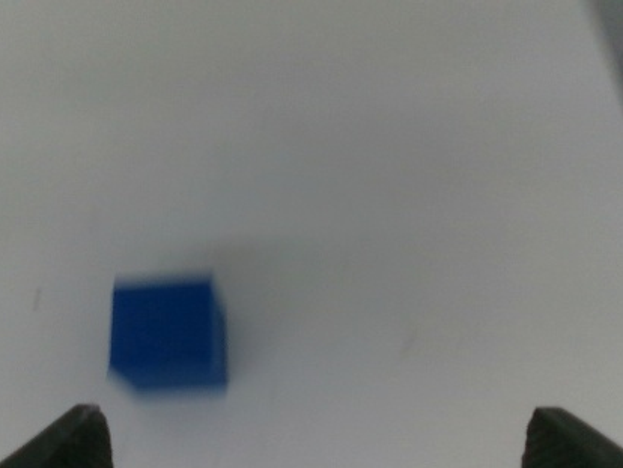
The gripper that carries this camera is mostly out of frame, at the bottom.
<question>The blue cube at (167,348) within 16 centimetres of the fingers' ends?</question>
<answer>no</answer>
